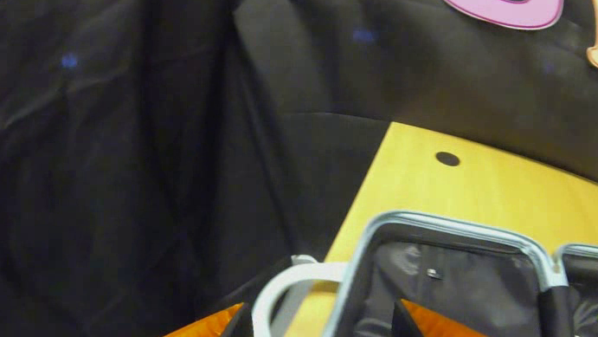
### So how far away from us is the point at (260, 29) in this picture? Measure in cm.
53.5 centimeters

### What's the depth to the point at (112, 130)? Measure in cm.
31.9 centimeters

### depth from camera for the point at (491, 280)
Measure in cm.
21.1 centimeters

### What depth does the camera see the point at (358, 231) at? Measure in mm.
345 millimeters

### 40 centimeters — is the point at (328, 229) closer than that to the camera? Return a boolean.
false

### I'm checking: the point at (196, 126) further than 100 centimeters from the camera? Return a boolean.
false

